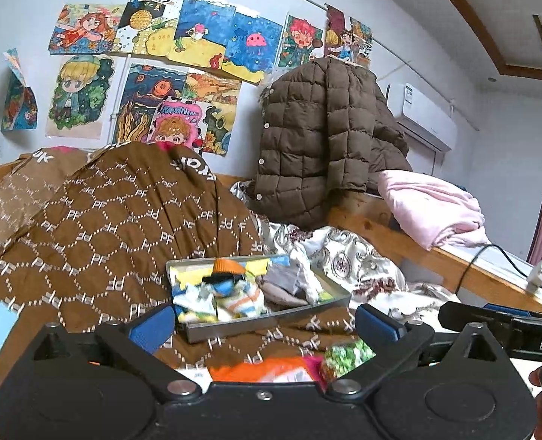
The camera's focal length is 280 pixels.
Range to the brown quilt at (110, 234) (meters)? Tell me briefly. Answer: Estimated at 0.54 m.
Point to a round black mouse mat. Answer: This image doesn't seem to have a round black mouse mat in it.
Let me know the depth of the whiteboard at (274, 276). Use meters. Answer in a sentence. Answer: I can't answer that: there isn't a whiteboard in the photo.
